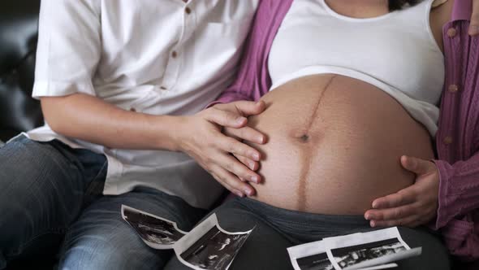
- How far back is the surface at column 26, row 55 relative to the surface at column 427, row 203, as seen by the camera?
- 0.36 m
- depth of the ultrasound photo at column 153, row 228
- 1.30 m
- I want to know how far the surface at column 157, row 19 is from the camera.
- 1.44 m
